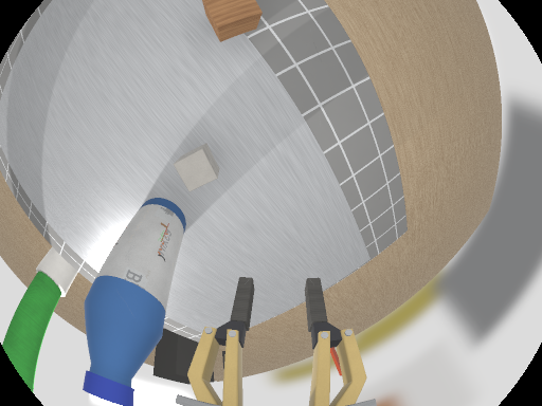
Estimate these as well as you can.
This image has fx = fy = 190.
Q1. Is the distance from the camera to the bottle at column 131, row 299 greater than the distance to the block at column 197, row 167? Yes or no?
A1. No

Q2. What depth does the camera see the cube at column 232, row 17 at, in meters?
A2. About 0.087 m.

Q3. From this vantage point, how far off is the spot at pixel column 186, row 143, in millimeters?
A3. Depth: 158 mm.

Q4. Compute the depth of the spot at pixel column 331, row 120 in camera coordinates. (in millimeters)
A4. I'd say 174 mm.

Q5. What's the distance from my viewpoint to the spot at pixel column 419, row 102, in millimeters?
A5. Roughly 1026 mm from the viewpoint.

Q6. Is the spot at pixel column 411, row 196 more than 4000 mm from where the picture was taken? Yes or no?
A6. No

